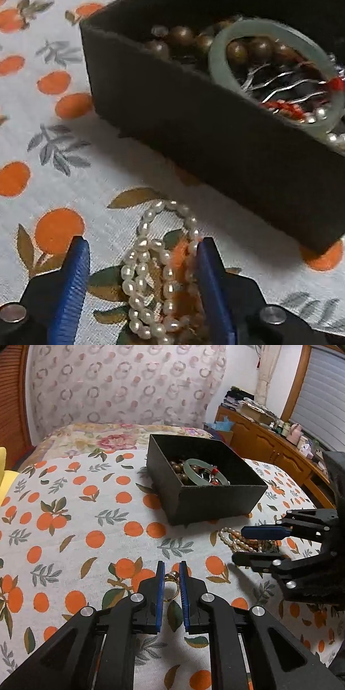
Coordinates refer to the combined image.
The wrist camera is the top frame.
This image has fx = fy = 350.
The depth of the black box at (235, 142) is 12.1 centimetres.
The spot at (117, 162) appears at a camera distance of 16.0 centimetres.
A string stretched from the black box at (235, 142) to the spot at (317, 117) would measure 6.5 centimetres.
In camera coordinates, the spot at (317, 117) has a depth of 16.0 centimetres.
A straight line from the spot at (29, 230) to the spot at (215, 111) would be 9.1 centimetres long.
